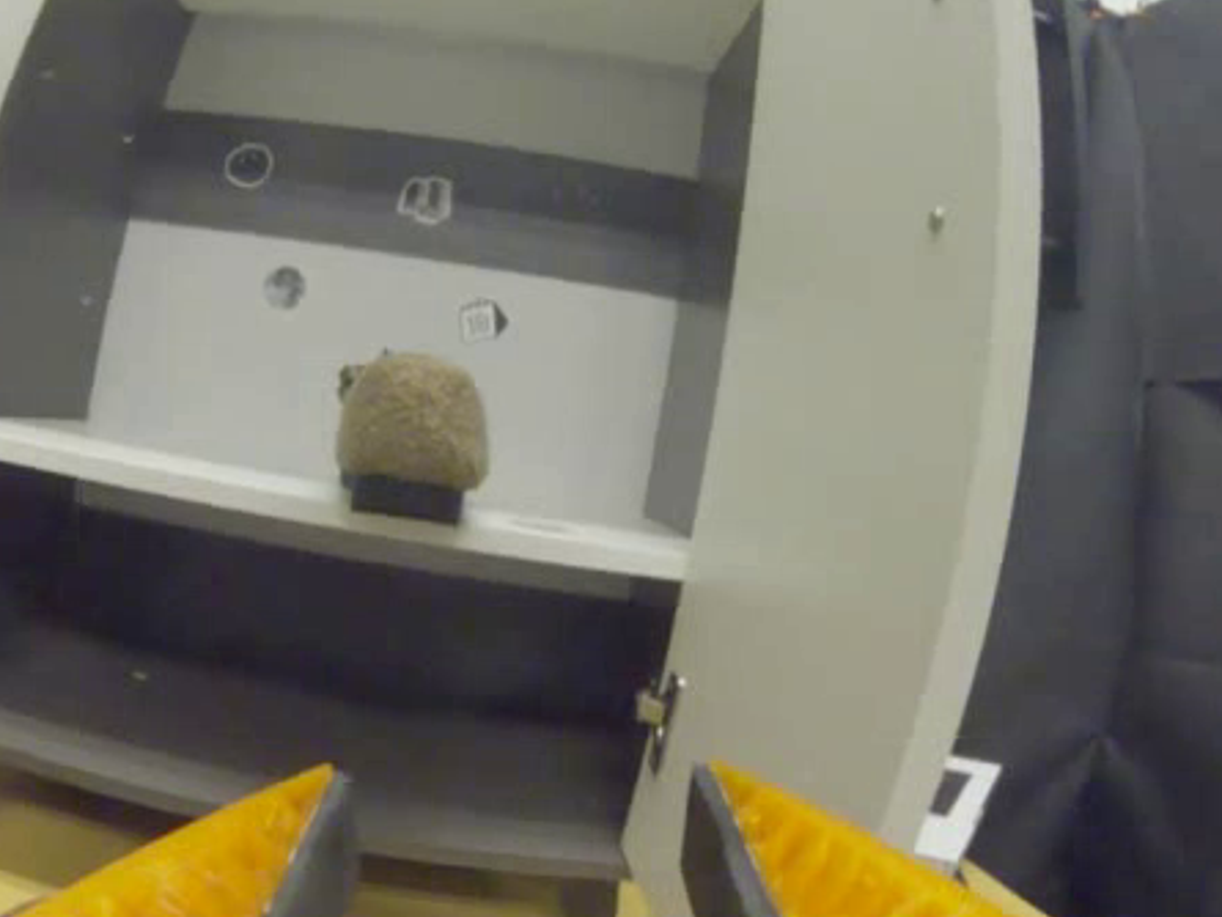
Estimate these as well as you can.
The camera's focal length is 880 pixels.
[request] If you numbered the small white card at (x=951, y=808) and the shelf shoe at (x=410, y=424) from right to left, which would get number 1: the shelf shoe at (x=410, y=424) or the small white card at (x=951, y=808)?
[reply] the small white card
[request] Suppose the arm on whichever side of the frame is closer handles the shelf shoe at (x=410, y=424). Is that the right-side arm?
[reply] no
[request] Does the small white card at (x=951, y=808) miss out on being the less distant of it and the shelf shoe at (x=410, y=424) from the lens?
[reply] yes
